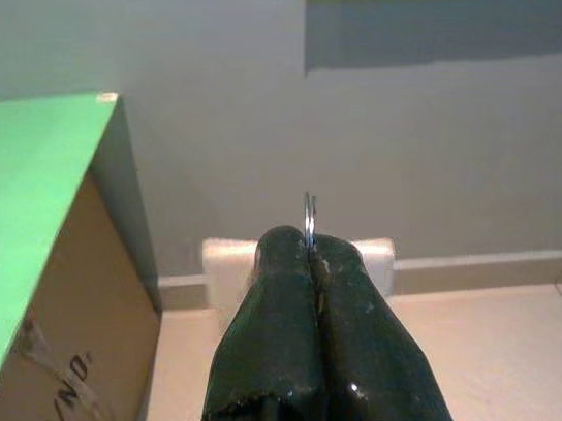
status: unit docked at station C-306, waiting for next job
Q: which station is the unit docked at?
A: C-306
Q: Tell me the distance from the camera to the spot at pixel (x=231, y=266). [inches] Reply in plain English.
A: From where the picture was taken, the spot at pixel (x=231, y=266) is about 4.2 in away.
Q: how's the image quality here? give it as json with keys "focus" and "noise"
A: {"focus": "a bit soft", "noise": "some grain"}
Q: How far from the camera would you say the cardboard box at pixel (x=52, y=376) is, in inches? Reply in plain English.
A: From where the picture was taken, the cardboard box at pixel (x=52, y=376) is about 16.9 in away.
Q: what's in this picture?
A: a dark gripper with its fingers together points at a plain grey wall above a pale floor, with a brown cardboard box with a green top on the left.
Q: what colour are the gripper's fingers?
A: black, maybe a very dark green
